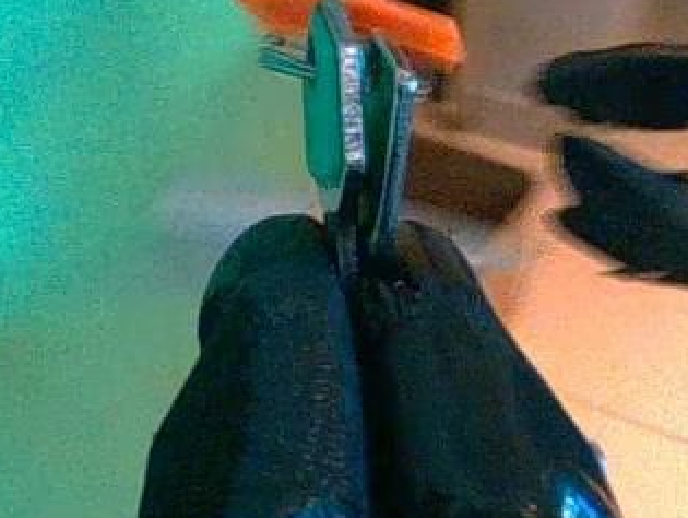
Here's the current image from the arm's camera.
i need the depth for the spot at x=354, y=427 6.6 centimetres
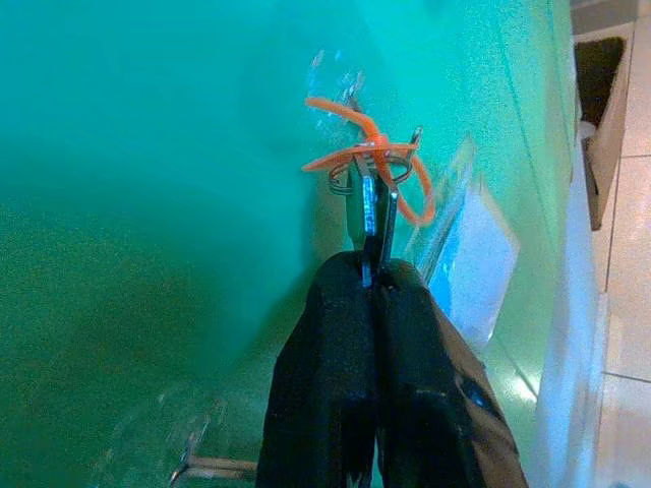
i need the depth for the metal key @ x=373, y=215 8.9 centimetres
